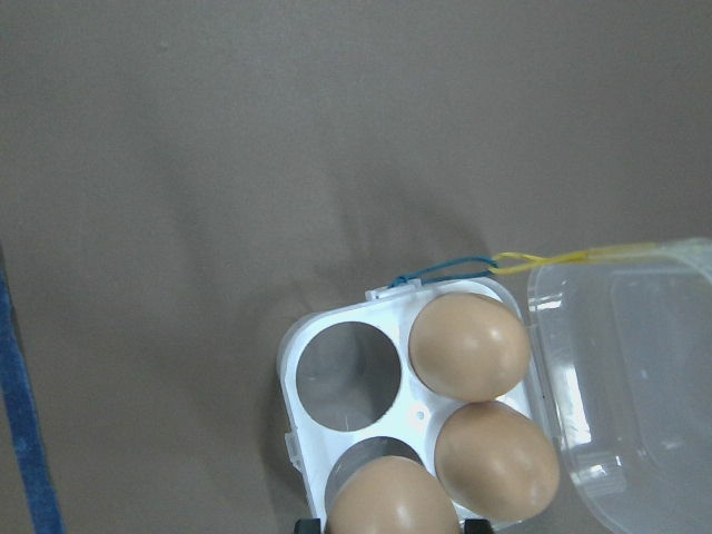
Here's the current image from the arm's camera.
What's the difference between how far the spot at pixel (536, 50) is and how far the spot at pixel (201, 299) is from the camera? Answer in inches. Leave out the unit.
1.9

depth check: the spot at pixel (29, 434) vs the spot at pixel (418, 125), which is farther
spot at pixel (418, 125)

How far does the spot at pixel (240, 72) lie from the point of view of this shot? Answer in inches. Leave out the unit.
8.7

Checking: how far is the spot at pixel (29, 434) from the spot at pixel (418, 125)? Answer in inches. Leave out the unit.
8.1

Give me the depth of the spot at pixel (434, 466). Answer in inches. Leave out the unit.
7.9

